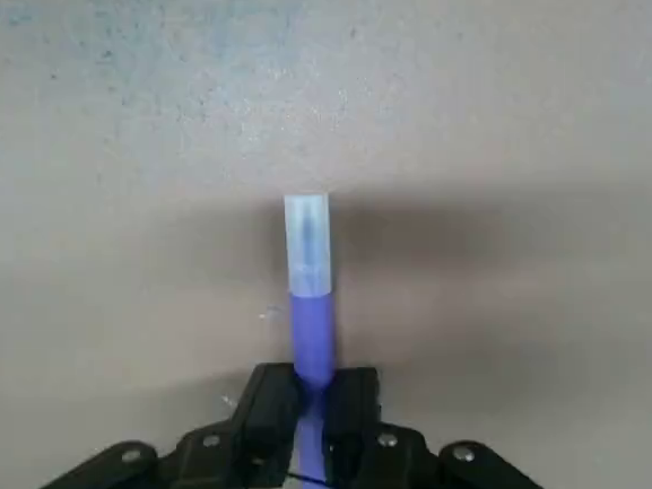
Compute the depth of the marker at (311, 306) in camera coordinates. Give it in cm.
14.1 cm
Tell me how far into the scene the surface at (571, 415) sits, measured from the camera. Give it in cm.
16.5 cm
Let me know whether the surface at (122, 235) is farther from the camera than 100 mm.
yes
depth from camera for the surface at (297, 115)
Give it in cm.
15.4 cm
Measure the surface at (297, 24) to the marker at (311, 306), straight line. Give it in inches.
3.8 in
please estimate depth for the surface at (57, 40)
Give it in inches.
6.2 in
